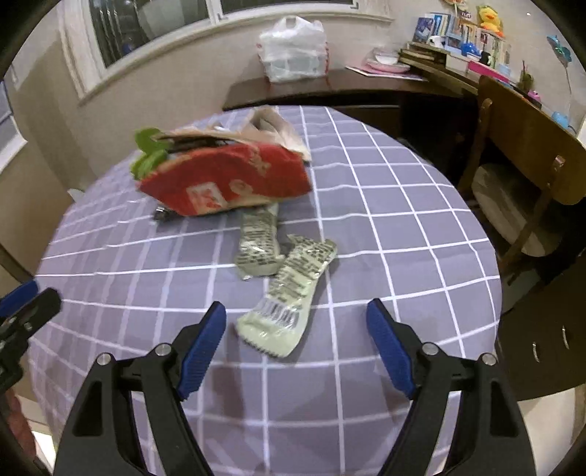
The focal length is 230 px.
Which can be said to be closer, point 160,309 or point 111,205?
point 160,309

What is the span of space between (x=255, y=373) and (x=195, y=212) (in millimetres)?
122

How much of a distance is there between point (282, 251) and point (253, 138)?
92mm

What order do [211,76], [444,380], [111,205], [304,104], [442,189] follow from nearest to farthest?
[444,380] < [442,189] < [111,205] < [304,104] < [211,76]

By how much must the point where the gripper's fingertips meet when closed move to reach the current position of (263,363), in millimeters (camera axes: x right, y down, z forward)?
(-18, 28, -19)

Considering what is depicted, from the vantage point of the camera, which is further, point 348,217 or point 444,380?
point 348,217

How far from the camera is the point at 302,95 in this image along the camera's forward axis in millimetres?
567

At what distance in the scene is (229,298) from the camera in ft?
0.45

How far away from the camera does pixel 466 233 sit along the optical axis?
0.464 feet

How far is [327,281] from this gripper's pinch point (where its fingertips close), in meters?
0.03

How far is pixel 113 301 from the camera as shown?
0.14m

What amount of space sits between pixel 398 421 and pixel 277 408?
0.212 ft

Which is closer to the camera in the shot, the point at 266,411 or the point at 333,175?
the point at 266,411

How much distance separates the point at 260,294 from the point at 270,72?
0.84 metres

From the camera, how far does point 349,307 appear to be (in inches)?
4.90

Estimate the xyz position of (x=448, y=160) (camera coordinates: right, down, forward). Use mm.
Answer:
(712, -393, 818)

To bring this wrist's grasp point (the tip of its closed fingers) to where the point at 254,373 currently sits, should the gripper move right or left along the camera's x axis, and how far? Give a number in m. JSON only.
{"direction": "left", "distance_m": 0.023}

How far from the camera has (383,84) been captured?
0.61 m

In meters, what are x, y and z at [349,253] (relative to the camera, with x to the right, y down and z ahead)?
(0.036, 0.005, 0.146)

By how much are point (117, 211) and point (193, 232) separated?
0.15 metres

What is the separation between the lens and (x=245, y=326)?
0.12 m

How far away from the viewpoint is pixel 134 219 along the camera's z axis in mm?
201

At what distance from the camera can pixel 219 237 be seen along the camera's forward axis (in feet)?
0.55

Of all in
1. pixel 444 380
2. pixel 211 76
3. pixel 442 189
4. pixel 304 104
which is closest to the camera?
pixel 444 380

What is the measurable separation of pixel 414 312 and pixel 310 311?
2.46 inches

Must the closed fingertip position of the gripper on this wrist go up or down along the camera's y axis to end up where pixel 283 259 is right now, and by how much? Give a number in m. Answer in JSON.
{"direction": "up", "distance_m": 0.028}

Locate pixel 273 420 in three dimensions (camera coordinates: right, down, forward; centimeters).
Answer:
(-1.1, 9.1, 9.0)
